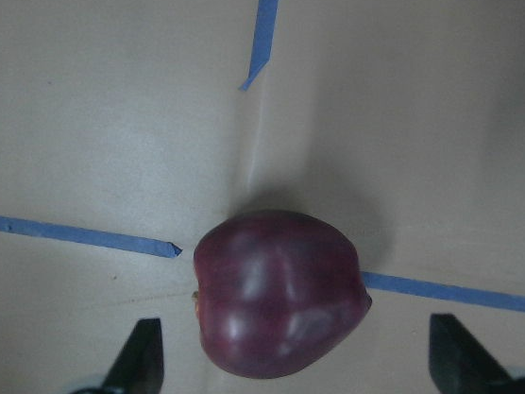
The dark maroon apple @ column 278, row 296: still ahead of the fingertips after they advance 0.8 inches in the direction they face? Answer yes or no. yes
